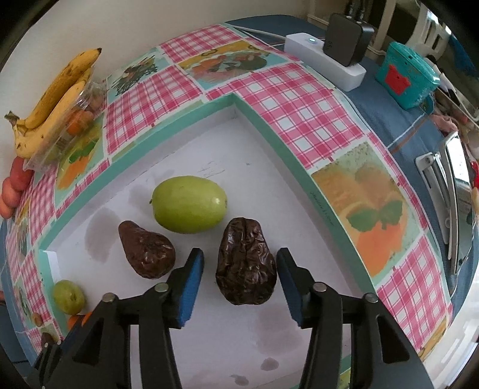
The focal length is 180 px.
Query: If you kept only the pixel columns with index above width / 2, would the white power strip still be visible?
Result: Yes
Query: To increase the gap between the green fruit @ (188,204) and the white power strip by moving only the green fruit @ (188,204), do I sweep it right or left in the image?
Result: Left
